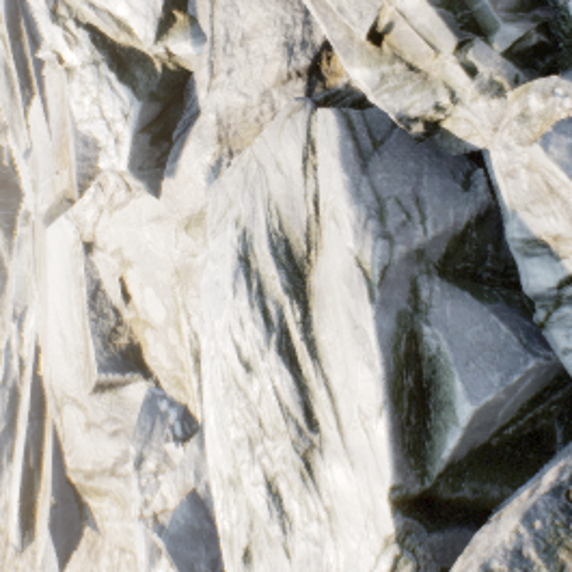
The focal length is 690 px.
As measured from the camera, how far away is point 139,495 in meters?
13.5

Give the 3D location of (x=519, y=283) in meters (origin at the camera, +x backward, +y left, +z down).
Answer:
(-7.12, -2.31, -0.07)

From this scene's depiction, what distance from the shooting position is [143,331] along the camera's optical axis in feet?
45.4

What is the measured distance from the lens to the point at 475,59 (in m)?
6.12

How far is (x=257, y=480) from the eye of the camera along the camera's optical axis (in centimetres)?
854

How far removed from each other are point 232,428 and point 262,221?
256 centimetres

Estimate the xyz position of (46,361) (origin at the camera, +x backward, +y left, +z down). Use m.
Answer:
(-18.20, 6.12, 1.77)

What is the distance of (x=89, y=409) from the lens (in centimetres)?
1631

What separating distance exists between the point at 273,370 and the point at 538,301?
123 inches

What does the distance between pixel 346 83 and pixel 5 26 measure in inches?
545

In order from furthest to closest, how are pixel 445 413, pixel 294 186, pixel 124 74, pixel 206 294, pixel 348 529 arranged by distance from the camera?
pixel 124 74 > pixel 206 294 > pixel 294 186 > pixel 348 529 > pixel 445 413

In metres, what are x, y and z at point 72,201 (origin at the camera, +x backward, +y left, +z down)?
(-16.11, 5.06, -2.03)

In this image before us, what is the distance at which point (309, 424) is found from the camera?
25.8 ft

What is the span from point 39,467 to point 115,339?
6580 mm

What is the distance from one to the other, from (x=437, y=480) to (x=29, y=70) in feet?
52.6

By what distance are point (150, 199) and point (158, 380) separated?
3442 mm

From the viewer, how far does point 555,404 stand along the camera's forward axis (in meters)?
6.96

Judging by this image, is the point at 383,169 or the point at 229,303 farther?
the point at 229,303

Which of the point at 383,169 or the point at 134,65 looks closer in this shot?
the point at 383,169

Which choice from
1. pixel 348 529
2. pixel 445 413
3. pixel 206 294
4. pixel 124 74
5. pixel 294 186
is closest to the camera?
pixel 445 413

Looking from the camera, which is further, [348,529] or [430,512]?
[348,529]

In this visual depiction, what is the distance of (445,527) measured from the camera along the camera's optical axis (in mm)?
6721

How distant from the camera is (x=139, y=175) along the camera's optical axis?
12.2m
